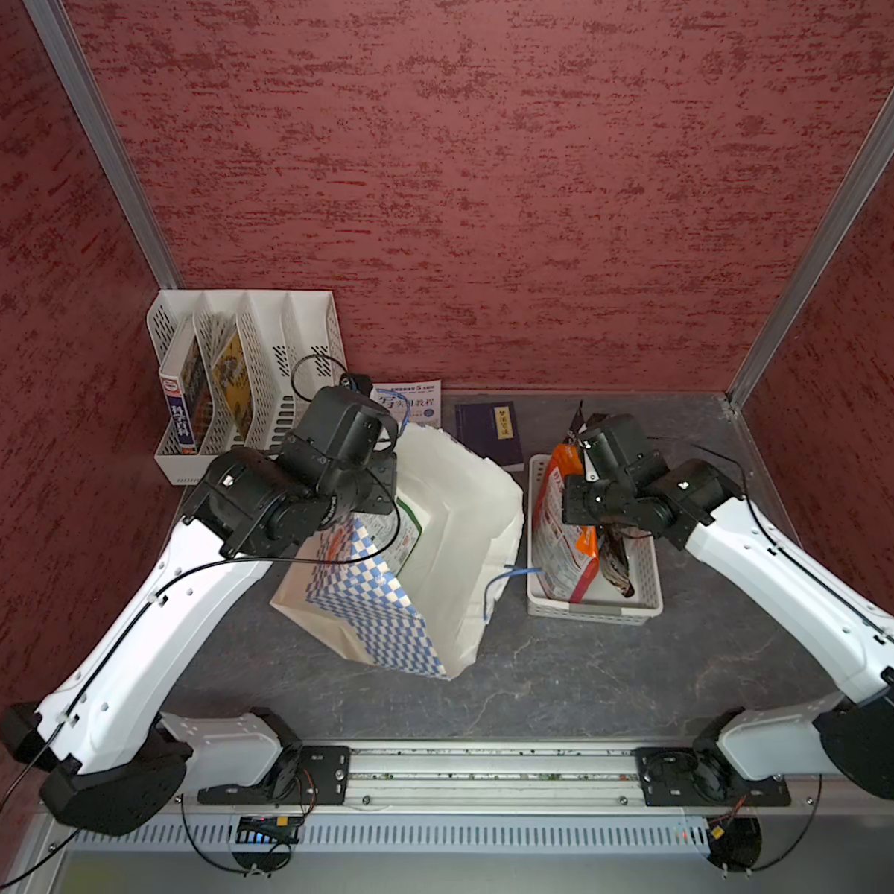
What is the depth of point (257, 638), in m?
0.884
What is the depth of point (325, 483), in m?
0.453
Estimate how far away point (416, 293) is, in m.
1.067
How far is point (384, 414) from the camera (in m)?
0.472
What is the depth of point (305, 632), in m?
0.804
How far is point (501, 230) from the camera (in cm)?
96.4
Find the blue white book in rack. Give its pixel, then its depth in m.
(182, 420), 0.989 m
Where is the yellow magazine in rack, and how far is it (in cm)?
(230, 368), 100.0 cm
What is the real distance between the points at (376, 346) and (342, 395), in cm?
73.6
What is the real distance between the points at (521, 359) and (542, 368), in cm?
5.9
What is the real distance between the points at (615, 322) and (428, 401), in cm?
43.1
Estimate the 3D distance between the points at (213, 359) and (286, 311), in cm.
16.0
